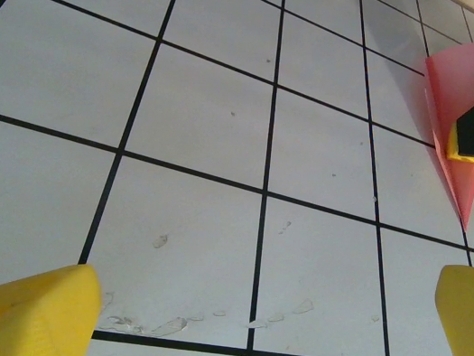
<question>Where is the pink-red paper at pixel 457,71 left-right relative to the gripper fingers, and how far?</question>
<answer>20.7 cm right</answer>
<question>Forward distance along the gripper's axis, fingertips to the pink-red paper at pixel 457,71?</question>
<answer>31.3 cm</answer>
